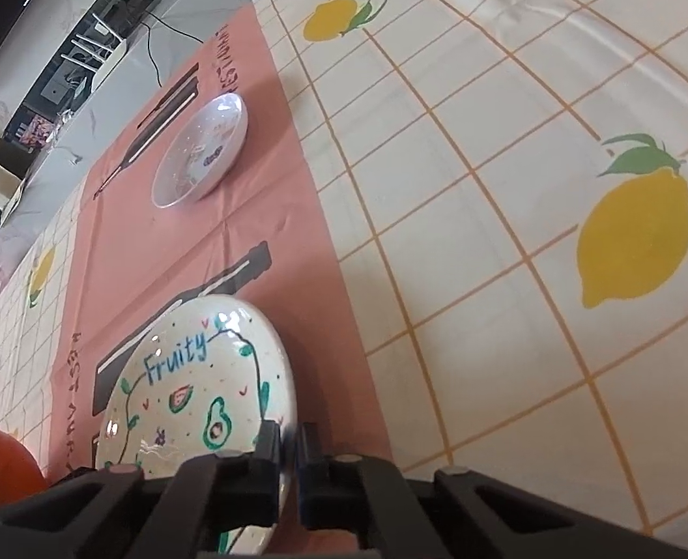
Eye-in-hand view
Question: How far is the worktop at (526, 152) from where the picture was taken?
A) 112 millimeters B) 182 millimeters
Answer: B

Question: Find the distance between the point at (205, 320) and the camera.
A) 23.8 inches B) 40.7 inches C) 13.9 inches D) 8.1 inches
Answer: D

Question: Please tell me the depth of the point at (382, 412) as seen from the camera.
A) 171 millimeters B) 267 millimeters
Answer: A

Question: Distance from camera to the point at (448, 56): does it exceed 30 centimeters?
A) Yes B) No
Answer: B

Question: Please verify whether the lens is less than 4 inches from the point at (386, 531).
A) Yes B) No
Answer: A

